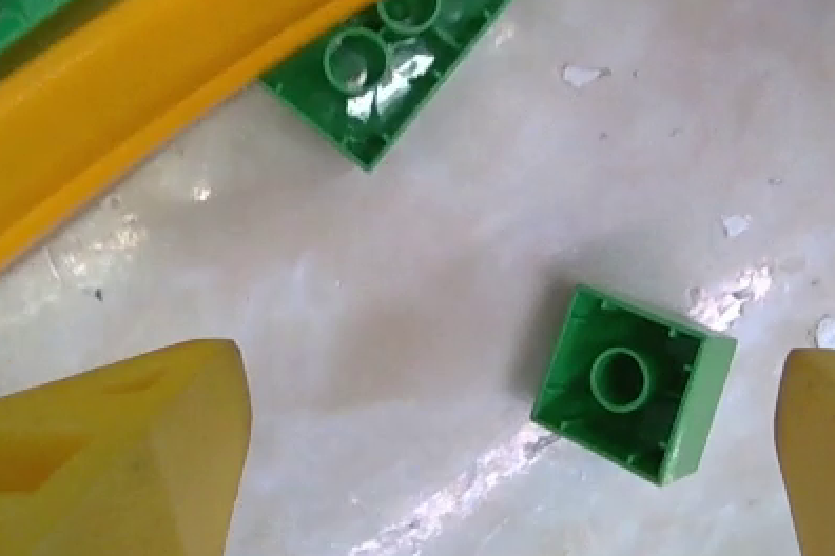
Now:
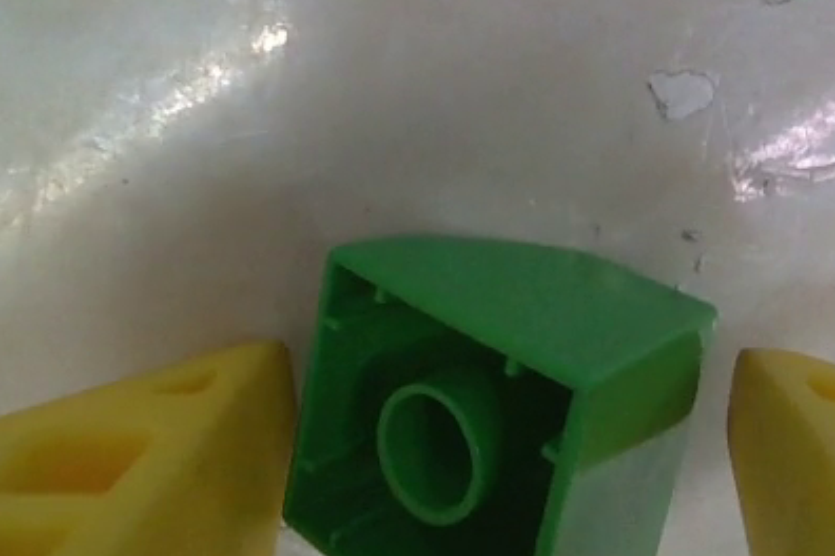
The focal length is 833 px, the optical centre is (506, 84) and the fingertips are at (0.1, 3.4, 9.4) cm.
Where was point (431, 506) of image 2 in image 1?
[616, 404]
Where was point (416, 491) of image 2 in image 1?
[608, 398]
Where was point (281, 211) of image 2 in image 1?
[557, 272]
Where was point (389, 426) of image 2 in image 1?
[597, 367]
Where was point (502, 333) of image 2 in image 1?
[668, 319]
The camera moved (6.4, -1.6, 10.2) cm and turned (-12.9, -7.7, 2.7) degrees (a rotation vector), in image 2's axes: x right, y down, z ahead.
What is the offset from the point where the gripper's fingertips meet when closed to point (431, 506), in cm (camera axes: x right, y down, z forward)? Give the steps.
Match in image 1: (616, 404)
Lens distortion: small
With the camera's turn undone = (616, 404) rotated by (12.9, 7.7, -2.7) degrees = (734, 200)
Parallax in y = 200 - 506 = -306 px
Pixels from centre = 200 - 84 = 116 px
Depth = (focal length * move down - pixels from centre * move ahead) / parallax = (833 * (-1.6) - 116 * 10.2) / (-306) = (-1332.8 - 1183.2) / (-306) = -2516 / (-306) = 8.2 cm
Right of the camera = (x - centre x) * depth / focal length = (431 - 506) * 8.2 / 833 = -0.7 cm
Down from the camera = (y - centre y) * depth / focal length = (506 - 84) * 8.2 / 833 = 4.2 cm
Offset = (right, down, depth) - fingertips = (-0.7, 4.2, 8.2) - (0.1, 3.4, 9.4) = (-0.8, 0.8, -1.2) cm
Between the fingers? yes
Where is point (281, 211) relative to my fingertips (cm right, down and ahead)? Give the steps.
Match in image 1: (557, 272)
Lens distortion: small
With the camera's turn undone = (557, 272) rotated by (12.9, 7.7, -2.7) degrees = (673, 78)
Parallax in x = 673 - 281 = 392 px
Pixels from centre = 673 - 506 = 167 px
Depth = (focal length * move right - pixels from centre * move ahead) / parallax = (833 * 6.4 - 167 * 10.2) / 392 = (5331.2 - 1703.4) / 392 = 3627.8 / 392 = 9.3 cm
Right of the camera = (x - centre x) * depth / focal length = (281 - 506) * 9.3 / 833 = -2.5 cm
Down from the camera = (y - centre y) * depth / focal length = (211 - 84) * 9.3 / 833 = 1.4 cm
Offset = (right, down, depth) - fingertips = (-2.5, 1.4, 9.3) - (0.1, 3.4, 9.4) = (-2.6, -2.0, -0.1) cm
Between the fingers? no
